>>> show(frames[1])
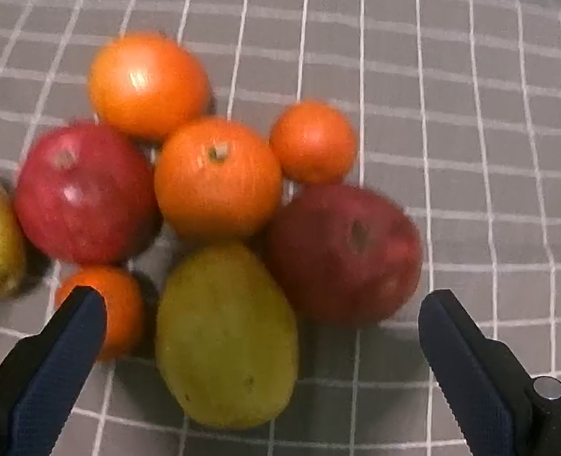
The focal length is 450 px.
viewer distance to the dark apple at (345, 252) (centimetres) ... 17.9
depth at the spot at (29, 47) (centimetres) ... 25.1
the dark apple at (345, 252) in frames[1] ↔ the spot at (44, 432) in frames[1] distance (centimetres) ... 13.2
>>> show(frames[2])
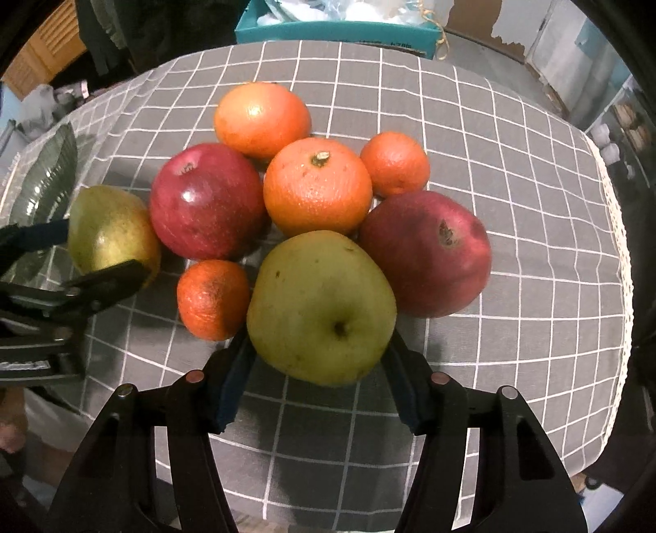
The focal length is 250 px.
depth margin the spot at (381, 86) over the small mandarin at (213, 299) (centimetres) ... 7.2
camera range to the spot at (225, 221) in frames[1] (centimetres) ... 19.7
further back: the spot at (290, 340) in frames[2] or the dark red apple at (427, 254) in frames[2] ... dark red apple at (427, 254) in frames[2]
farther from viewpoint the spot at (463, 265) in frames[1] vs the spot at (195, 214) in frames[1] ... spot at (463, 265) in frames[1]
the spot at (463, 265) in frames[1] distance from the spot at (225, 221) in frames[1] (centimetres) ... 13.6
